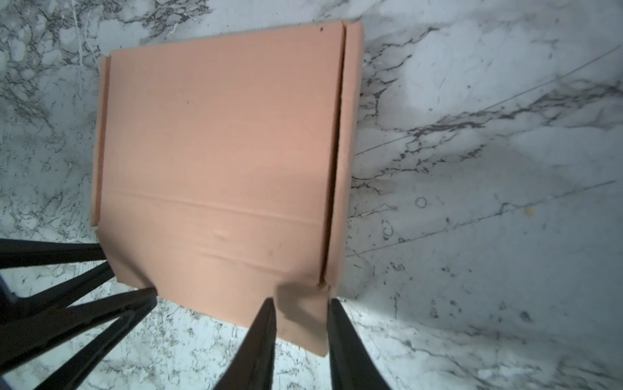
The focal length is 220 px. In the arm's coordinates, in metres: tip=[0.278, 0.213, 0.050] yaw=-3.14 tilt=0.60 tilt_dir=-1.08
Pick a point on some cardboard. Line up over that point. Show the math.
Cardboard: pixel (228, 117)
Where the gripper would land: (304, 313)
Error right in the picture ≈ -0.036 m
Error up in the picture ≈ 0.082 m
Picture right, in the arm's axes = (cos(yaw), sin(yaw)) = (cos(-3.14), sin(-3.14)) = (-1.000, -0.002)
Picture up, in the arm's axes = (-sin(yaw), cos(yaw)) = (0.002, -1.000)
Move = error right × picture right + error up × picture up = -0.036 × (-1.000, -0.002) + 0.082 × (0.002, -1.000) = (0.036, -0.082) m
Target = tip + move = (0.278, 0.213) + (0.036, -0.082) = (0.314, 0.131) m
Distance to move = √(0.036² + (-0.082)²) = 0.090 m
Lined up already (within 0.02 m)? 0.090 ≥ 0.02, so no
